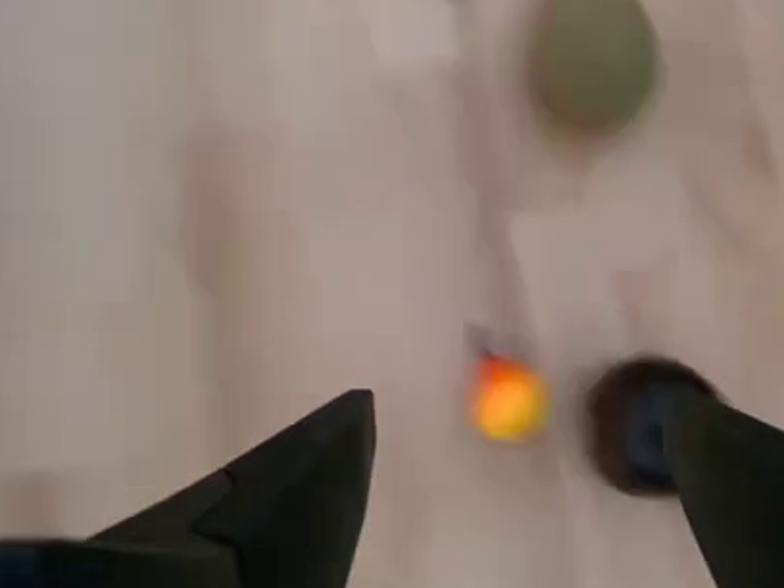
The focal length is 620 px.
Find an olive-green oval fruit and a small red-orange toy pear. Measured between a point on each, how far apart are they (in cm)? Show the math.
Olive-green oval fruit: at (592, 49), depth ≈ 26.6 cm
Small red-orange toy pear: at (512, 394), depth ≈ 25.1 cm
Gap across the image ≈ 15.1 cm
Depth gap = 26.6 - 25.1 = 1.5 cm
Distance = sqrt(gap across the image^2 + depth gap^2) = sqrt(15.1^2 + 1.5^2) = 15.2 cm
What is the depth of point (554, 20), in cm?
27.2
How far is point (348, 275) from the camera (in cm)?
28.2
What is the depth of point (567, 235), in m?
0.296
